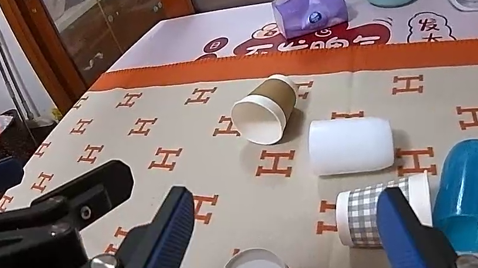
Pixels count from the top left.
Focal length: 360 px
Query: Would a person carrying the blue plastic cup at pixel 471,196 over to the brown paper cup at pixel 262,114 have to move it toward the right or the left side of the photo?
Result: Left.
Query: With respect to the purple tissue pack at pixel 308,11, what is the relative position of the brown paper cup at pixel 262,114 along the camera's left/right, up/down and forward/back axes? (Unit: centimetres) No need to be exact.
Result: Left: 7 cm / down: 19 cm / back: 22 cm.
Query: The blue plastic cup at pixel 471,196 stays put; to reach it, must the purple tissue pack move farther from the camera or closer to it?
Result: Closer.
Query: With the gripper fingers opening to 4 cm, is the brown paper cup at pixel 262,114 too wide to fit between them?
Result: Yes.
